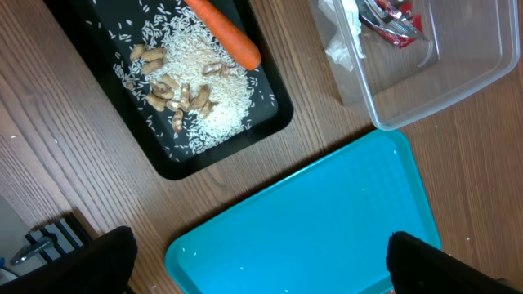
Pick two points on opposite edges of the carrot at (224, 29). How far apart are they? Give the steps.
True span ≈ 2.4 cm
Edge pixels: (217, 37), (232, 23)
Apparent span = √((232 - 217)² + (37 - 23)²) = 21 px
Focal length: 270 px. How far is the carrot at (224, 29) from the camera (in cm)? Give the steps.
Distance from the camera = focal length × true span / apparent span = 270 × 2.4 / 21 = 30.9 cm
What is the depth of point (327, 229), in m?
0.435
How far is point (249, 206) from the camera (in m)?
0.398
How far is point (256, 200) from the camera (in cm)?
39.8
